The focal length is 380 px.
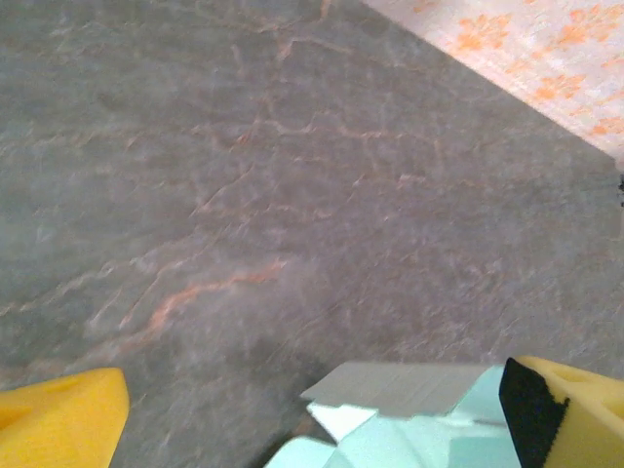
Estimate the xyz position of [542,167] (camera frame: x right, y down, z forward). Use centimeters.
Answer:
(28.7, -8.2, 46.4)

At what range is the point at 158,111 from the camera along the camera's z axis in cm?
22.2

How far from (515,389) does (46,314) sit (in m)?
0.19

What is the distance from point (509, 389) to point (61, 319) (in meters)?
0.19

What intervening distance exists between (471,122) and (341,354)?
0.28 metres

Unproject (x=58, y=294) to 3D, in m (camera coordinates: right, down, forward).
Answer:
(-0.119, 0.029, 0.182)

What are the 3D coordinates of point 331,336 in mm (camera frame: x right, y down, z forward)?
(17, 70, 262)

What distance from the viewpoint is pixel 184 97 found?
232 millimetres

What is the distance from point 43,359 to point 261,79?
0.21 meters

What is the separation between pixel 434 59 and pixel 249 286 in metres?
0.30

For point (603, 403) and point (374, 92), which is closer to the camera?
point (603, 403)

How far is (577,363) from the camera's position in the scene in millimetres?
436

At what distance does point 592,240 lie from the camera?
50.8 centimetres

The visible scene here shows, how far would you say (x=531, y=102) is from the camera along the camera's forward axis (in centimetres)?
46.9

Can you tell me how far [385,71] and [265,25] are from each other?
4.58 inches

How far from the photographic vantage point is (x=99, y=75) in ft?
0.68

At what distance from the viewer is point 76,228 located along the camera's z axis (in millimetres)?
191

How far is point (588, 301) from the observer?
473 millimetres

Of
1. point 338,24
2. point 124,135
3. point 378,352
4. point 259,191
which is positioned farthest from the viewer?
point 338,24

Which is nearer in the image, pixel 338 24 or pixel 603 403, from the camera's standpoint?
pixel 603 403

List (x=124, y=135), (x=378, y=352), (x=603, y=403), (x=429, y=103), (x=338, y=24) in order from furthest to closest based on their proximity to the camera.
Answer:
(x=429, y=103), (x=338, y=24), (x=378, y=352), (x=124, y=135), (x=603, y=403)

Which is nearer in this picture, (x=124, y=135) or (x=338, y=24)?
(x=124, y=135)

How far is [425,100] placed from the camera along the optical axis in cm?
36.0
